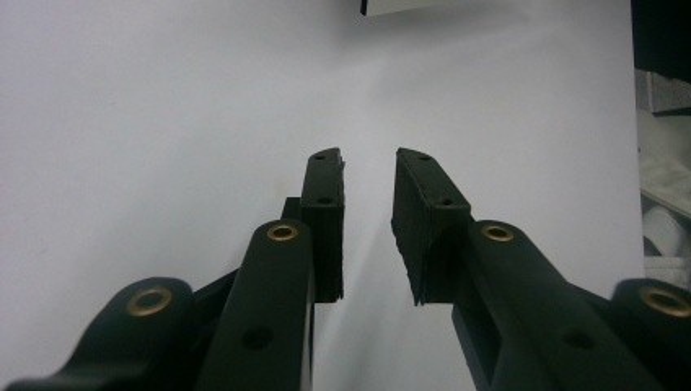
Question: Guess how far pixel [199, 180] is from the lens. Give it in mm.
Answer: Depth: 152mm.

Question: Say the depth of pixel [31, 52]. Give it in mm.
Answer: Depth: 171mm.

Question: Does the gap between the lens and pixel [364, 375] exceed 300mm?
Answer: no

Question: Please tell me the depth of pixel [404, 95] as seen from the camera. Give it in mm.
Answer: The camera is 196mm from pixel [404, 95].

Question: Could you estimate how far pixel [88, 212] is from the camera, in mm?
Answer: It's roughly 138mm from the lens.

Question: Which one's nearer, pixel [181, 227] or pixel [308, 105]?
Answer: Pixel [181, 227] sits closer.

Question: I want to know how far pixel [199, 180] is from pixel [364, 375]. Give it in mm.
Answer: The distance is about 103mm.

